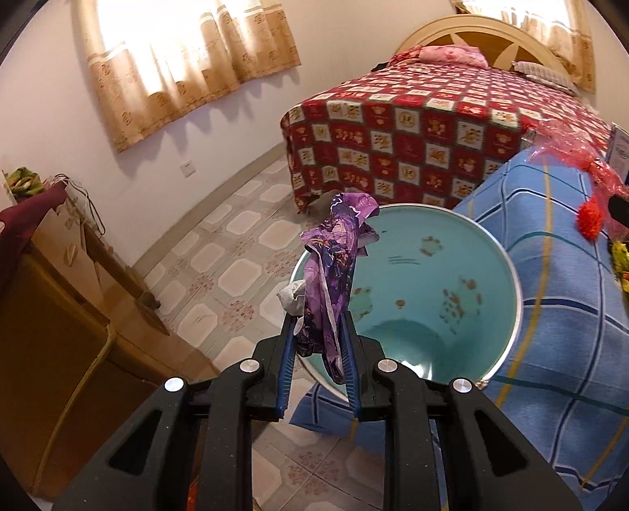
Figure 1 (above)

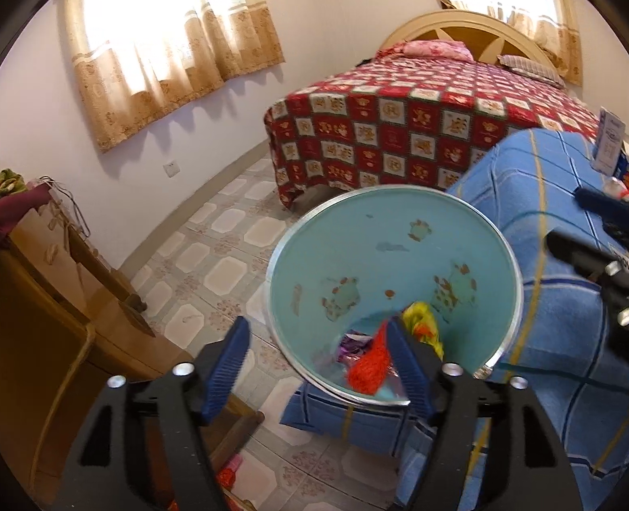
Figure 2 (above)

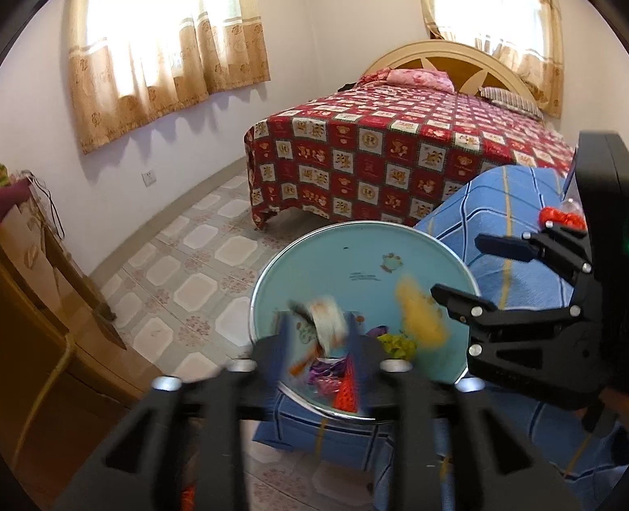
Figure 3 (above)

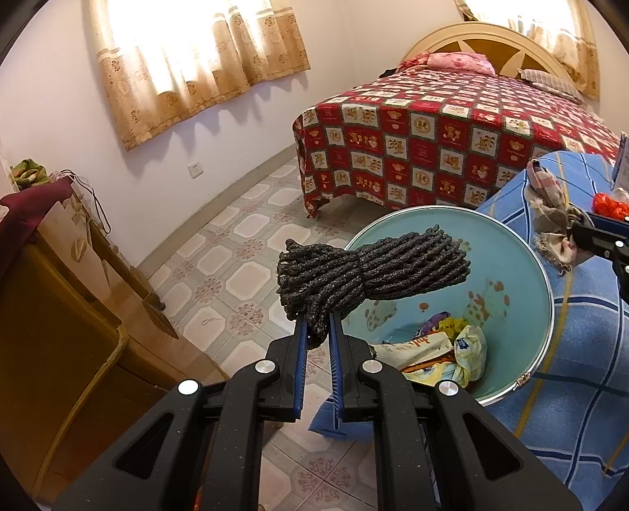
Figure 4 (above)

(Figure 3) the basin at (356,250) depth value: 31.4 centimetres
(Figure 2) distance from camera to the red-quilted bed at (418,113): 59.0 centimetres
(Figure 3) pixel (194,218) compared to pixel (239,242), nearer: pixel (239,242)
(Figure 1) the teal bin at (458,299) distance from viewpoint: 28.8 centimetres
